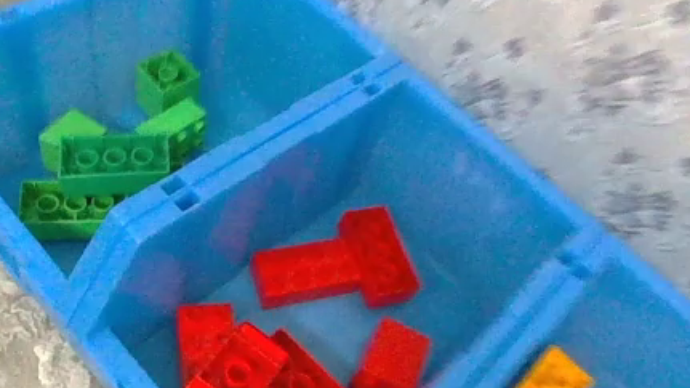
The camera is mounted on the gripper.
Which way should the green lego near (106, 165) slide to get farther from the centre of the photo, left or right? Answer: Left
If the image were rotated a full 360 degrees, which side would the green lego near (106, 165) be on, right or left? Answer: Left
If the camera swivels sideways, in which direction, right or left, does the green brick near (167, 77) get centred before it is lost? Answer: Left
